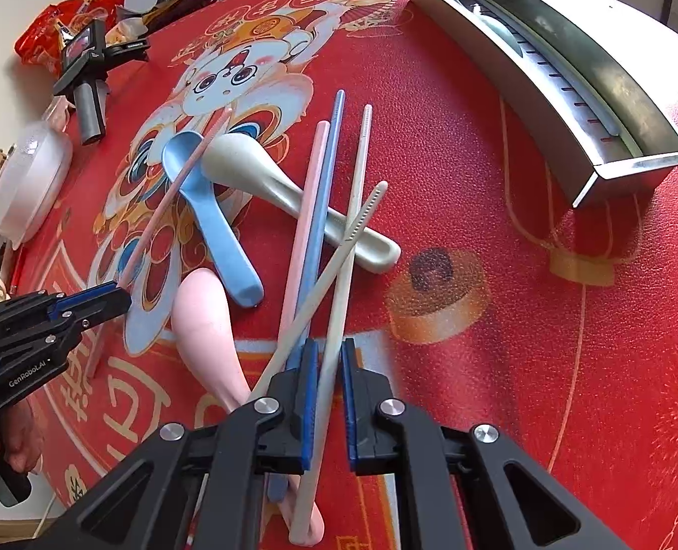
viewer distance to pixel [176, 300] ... 5.7 in
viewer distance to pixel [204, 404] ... 5.7 in
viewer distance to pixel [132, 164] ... 9.5 in
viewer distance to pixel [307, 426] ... 3.0 in
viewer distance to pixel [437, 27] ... 7.5 in
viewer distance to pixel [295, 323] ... 4.9 in
